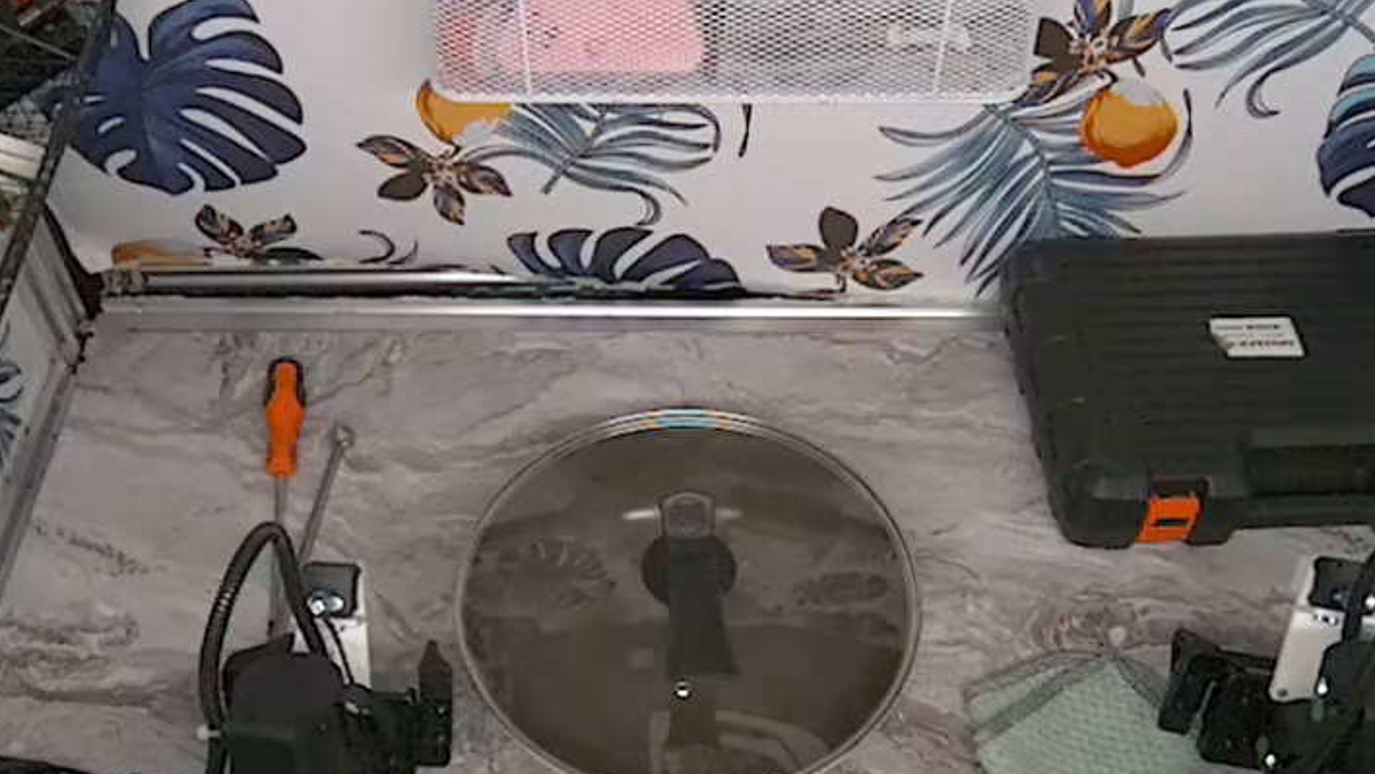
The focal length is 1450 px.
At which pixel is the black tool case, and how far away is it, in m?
(1311, 371), 1.110 m
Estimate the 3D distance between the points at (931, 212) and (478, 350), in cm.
39.5
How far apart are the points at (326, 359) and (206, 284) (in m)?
0.225
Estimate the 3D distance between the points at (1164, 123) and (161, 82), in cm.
77.0
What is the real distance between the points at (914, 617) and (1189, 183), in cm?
47.9
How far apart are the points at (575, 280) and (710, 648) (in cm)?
55.3
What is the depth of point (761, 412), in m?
1.174
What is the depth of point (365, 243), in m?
1.270
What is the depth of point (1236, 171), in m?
1.161
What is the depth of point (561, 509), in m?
1.181
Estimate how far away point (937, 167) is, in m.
1.159
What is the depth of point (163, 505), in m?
1.121
